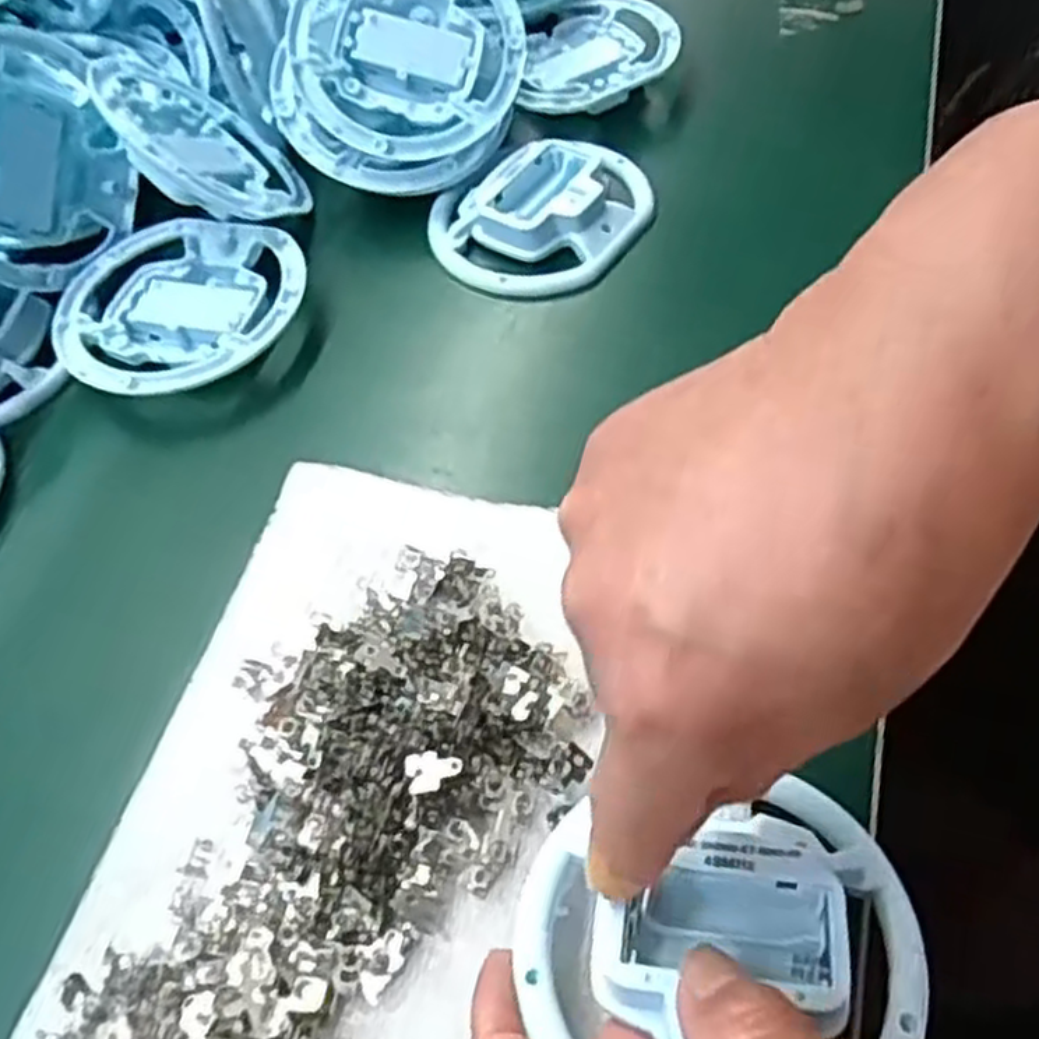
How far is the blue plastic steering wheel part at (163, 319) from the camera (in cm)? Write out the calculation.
Endpoints: (53, 348), (307, 263)
True size ≈ 11.5 cm
Size in the image = √((307 − 53)² + (348 − 263)²) = 268 px
Focal length ≈ 1000 px
Distance from the camera = focal length × true size ÷ size in the image = 1000 × 11.5 ÷ 268 = 42.9 cm
